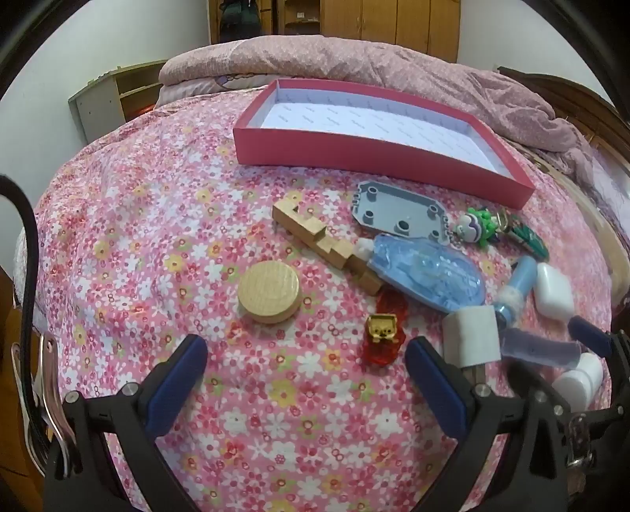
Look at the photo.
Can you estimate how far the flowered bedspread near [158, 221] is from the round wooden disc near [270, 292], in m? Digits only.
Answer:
0.106
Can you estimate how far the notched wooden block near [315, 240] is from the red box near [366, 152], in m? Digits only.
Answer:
0.081
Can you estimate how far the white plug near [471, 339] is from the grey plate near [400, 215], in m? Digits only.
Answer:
0.091
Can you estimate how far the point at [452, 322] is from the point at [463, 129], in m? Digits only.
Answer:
0.312
